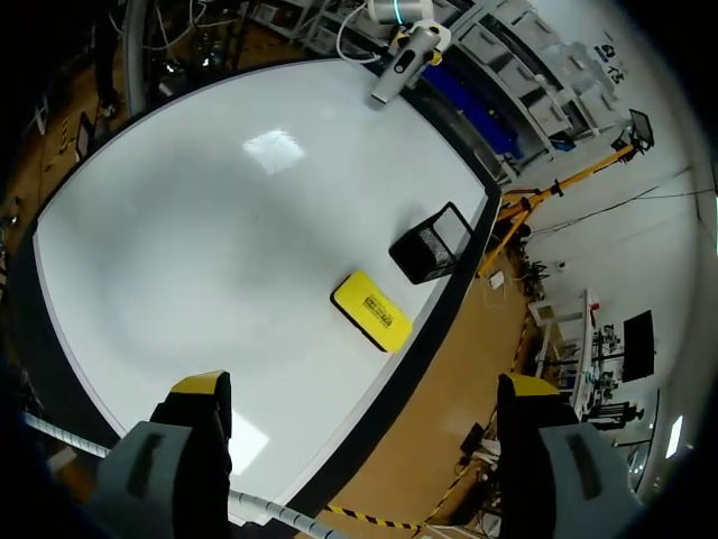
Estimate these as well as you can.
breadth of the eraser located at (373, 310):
0.052 m
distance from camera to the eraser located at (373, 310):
0.288 m
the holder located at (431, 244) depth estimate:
0.290 m
